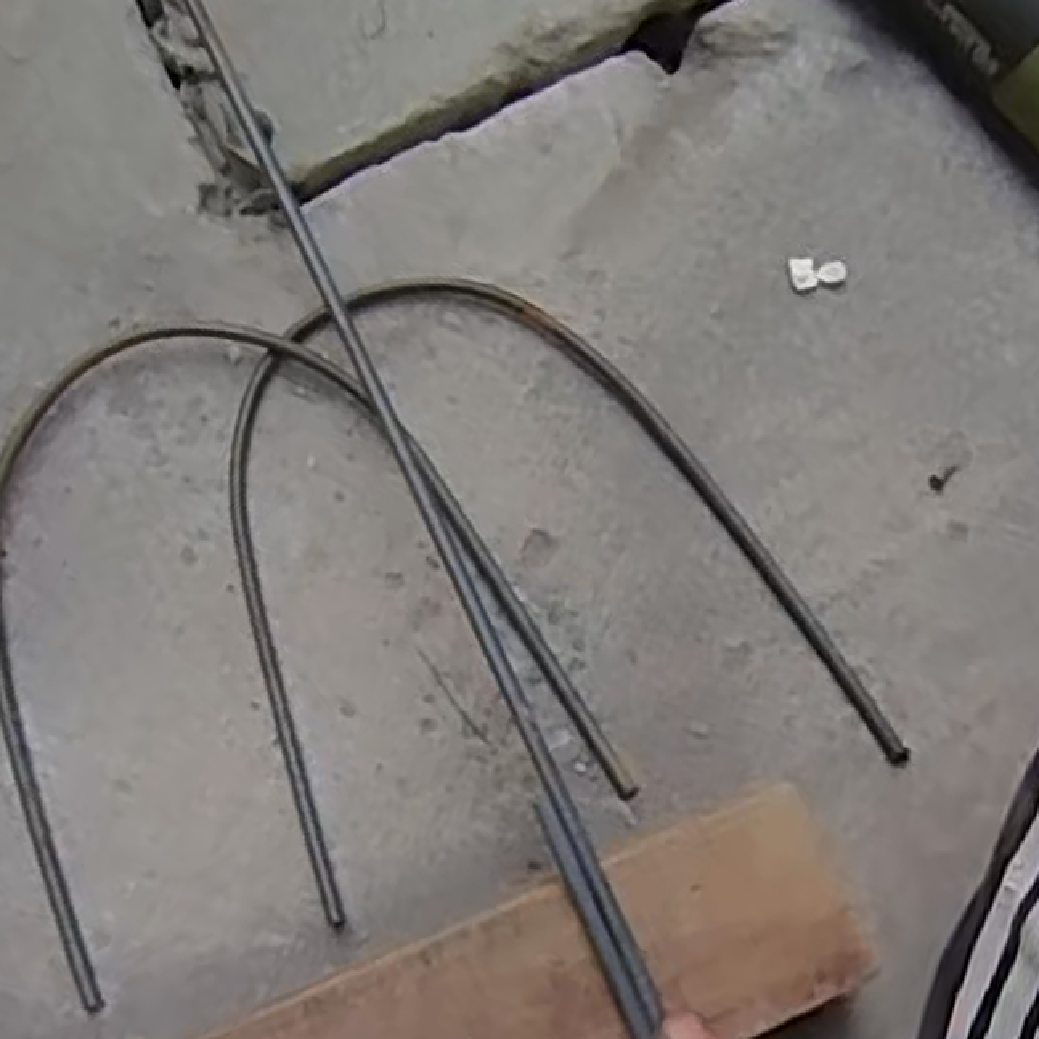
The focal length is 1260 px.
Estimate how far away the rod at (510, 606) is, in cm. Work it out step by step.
Edges: (254, 367), (907, 760)
Real size ~ 30.5 cm
Apparent size = sqrt((907 - 254)**2 + (760 - 367)**2) = 762 px
Depth = focal length * real size / apparent size = 1260 * 30.5 / 762 = 50.4 cm
